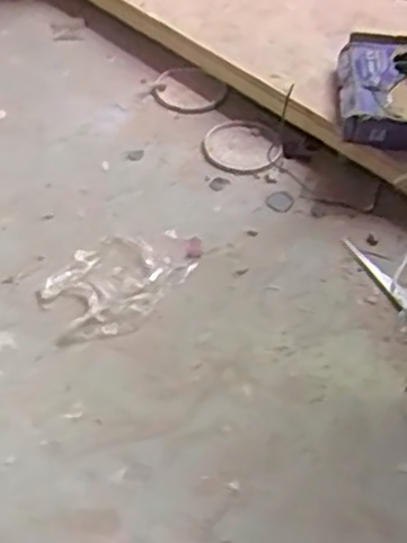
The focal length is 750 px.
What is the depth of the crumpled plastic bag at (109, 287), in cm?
121.8
